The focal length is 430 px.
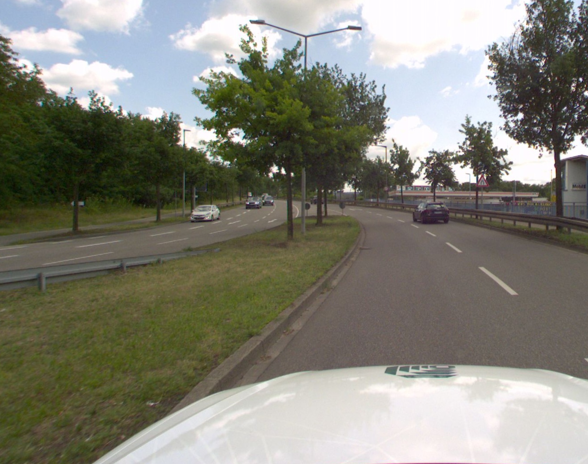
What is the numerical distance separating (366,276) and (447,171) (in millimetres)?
31309

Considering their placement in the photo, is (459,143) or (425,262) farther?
(459,143)

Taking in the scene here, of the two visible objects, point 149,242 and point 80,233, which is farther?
point 80,233

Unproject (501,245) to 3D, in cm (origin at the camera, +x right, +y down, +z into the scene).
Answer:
(664, 48, 1279)

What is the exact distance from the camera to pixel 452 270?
29.5 ft

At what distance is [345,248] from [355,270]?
2.81 metres

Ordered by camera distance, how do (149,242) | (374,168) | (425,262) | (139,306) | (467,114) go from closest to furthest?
(139,306)
(425,262)
(149,242)
(467,114)
(374,168)

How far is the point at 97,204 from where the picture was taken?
5069cm

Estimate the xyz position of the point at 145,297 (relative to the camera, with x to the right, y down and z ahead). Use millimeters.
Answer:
(-2173, 999, 7828)

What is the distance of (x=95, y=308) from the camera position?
291 inches

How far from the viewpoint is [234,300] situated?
6781 mm

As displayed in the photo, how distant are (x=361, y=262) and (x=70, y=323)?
253 inches

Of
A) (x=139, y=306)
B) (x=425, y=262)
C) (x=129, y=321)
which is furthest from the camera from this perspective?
(x=425, y=262)

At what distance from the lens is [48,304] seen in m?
7.87

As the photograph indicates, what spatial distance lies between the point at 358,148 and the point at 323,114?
6.71 ft

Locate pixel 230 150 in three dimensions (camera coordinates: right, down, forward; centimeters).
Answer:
(-175, -251, 1417)

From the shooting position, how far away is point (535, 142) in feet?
52.7

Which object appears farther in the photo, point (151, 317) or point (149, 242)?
point (149, 242)

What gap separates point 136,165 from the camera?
37.7 m

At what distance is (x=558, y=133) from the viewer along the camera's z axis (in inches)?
531

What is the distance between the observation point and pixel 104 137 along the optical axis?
28251 mm

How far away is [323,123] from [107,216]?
33549 mm

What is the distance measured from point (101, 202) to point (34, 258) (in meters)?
35.5
